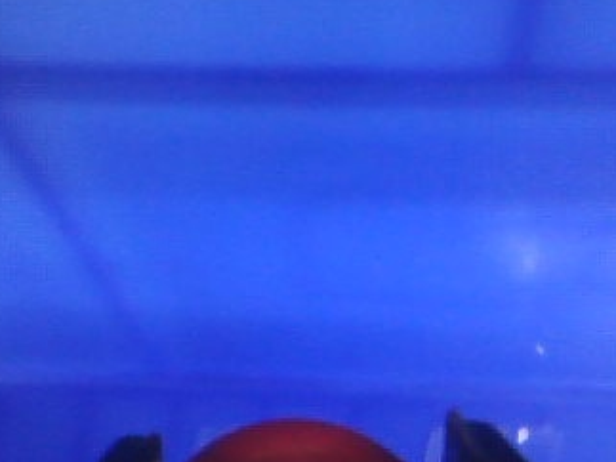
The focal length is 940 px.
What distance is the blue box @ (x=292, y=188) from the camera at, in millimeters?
150mm.
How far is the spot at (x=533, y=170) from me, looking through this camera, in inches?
5.6in.
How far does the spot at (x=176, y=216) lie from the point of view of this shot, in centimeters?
16.0cm.
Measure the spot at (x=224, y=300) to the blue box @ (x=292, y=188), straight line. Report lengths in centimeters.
4.8cm.
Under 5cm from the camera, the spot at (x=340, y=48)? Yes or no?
No.
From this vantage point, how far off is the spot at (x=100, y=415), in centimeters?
23.4cm.
